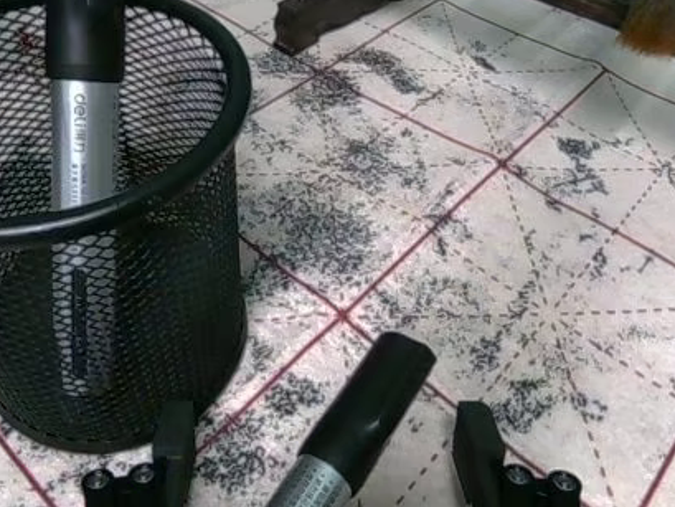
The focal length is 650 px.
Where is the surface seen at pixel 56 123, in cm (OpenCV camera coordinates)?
(-6.7, -3.1, 15.0)

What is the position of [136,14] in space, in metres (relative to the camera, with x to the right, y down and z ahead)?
(-0.054, -0.064, 0.167)

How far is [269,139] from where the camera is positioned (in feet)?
0.903

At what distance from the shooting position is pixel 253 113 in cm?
28.6

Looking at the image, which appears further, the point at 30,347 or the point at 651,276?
the point at 651,276

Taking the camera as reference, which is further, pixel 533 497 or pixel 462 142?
pixel 462 142

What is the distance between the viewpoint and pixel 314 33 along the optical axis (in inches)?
12.64

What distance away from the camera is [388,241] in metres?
0.242

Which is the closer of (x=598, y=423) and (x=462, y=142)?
(x=598, y=423)

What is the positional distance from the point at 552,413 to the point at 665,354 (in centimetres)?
4.8

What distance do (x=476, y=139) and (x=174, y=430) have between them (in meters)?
0.186

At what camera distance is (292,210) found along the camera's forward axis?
24.9cm

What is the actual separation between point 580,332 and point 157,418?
13.9cm

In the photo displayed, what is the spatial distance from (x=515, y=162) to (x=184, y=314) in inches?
6.72

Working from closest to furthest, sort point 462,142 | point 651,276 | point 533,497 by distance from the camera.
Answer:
point 533,497 < point 651,276 < point 462,142

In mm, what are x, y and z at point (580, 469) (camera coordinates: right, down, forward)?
(69, 62, 194)

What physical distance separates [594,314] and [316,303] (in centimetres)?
9.5

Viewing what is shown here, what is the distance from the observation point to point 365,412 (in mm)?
180

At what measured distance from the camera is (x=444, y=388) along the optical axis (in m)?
0.207

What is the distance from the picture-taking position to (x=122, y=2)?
150 millimetres

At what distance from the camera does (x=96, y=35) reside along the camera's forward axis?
0.147 m

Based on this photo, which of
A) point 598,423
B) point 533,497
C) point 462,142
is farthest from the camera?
point 462,142

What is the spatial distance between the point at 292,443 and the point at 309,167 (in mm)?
117
